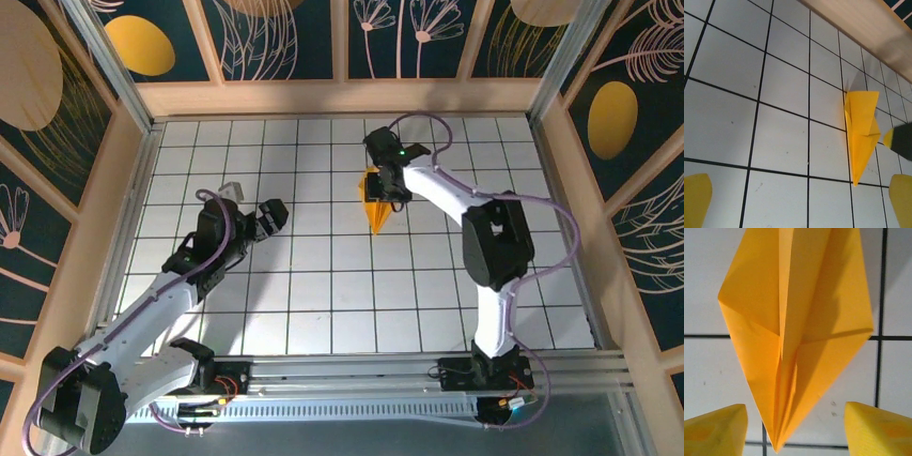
tool tip to the paper plane seen at (795, 323), distance please
[A] 12.2 cm
[B] 6.4 cm

[B]

